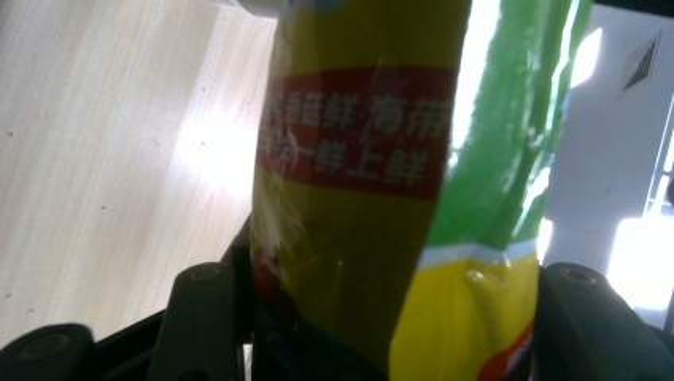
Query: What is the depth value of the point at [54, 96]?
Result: About 14.6cm from the camera.
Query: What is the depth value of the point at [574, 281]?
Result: About 7.1cm from the camera.
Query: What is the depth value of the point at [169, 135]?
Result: About 22.3cm from the camera.
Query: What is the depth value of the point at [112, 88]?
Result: About 17.2cm from the camera.
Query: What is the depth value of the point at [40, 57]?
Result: About 13.6cm from the camera.
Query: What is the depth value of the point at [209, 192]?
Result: About 29.0cm from the camera.
